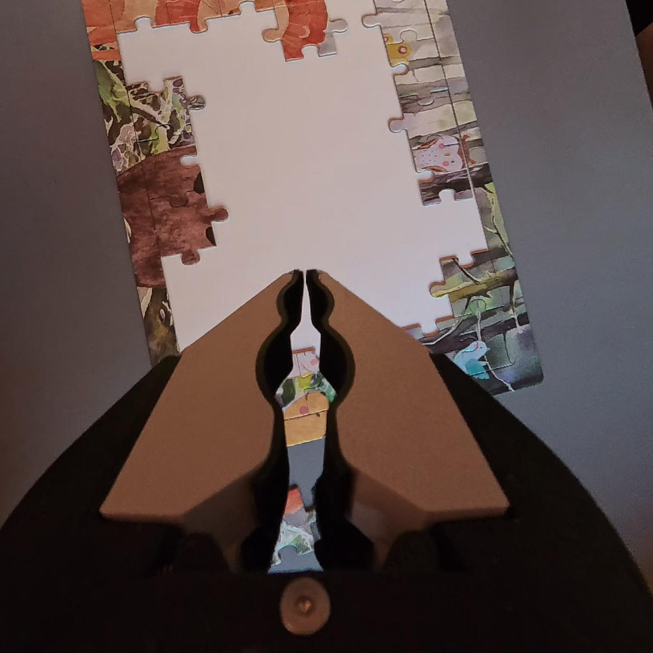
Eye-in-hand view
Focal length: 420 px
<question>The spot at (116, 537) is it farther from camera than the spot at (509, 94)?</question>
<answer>No.</answer>
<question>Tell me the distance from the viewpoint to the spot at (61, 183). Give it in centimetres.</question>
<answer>23</answer>
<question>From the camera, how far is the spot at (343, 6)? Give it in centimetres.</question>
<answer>25</answer>
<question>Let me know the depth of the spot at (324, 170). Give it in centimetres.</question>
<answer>24</answer>
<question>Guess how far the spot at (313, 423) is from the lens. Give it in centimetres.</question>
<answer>24</answer>
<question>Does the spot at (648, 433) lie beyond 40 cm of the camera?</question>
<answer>No.</answer>
